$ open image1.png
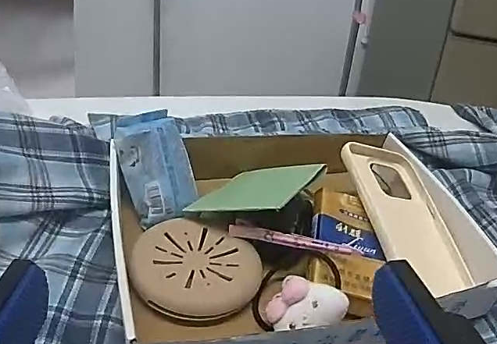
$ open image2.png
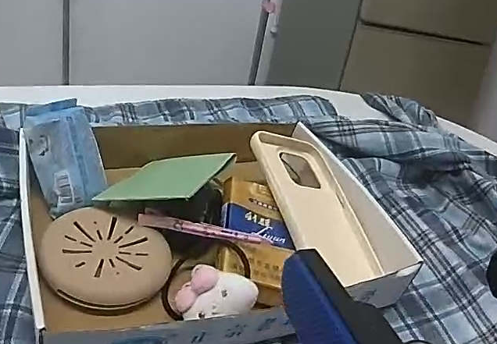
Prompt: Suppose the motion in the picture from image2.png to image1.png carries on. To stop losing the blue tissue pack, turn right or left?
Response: right

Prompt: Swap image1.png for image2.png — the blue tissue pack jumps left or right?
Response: left

